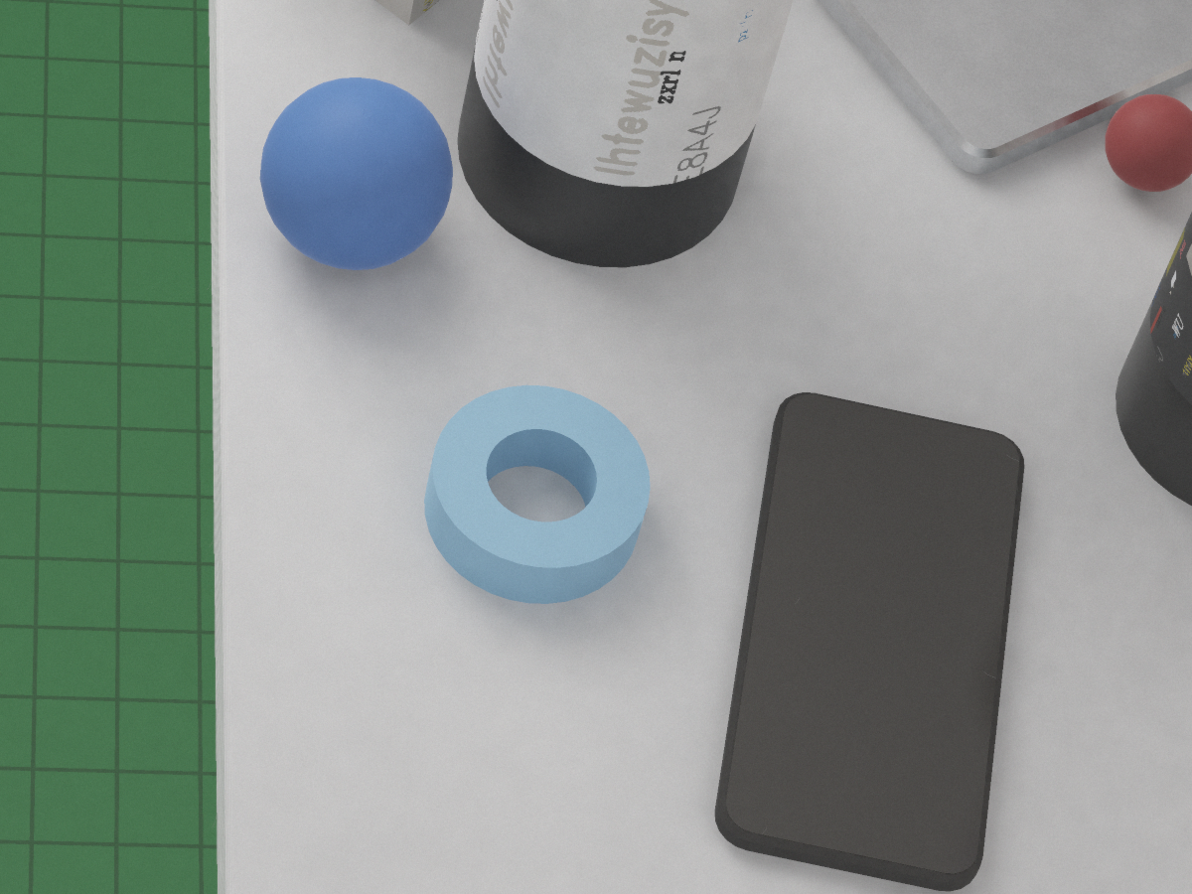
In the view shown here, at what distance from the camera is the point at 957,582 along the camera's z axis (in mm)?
1199

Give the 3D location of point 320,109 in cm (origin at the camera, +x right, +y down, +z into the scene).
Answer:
(-8.0, -9.8, 120.3)

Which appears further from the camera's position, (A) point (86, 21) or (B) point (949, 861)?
(A) point (86, 21)

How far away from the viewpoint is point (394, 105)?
1206 mm

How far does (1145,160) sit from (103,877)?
36.03 inches

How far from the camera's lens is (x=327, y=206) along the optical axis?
1199 mm

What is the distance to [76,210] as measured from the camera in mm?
2272

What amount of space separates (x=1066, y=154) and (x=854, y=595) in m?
0.194

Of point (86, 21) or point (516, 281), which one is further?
point (86, 21)

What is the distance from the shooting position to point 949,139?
1294mm

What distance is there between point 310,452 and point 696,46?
162mm

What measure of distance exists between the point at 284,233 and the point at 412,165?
0.045 metres

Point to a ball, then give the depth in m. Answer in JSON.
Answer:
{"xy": [356, 173], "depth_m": 1.196}

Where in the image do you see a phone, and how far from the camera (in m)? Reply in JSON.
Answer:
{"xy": [873, 644], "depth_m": 1.183}

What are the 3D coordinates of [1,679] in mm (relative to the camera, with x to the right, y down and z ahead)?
(-300, 118, 2098)

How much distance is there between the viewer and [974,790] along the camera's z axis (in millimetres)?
1160

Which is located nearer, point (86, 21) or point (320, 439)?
point (320, 439)

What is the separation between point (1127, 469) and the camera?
1243 mm

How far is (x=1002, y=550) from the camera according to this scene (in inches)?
47.57
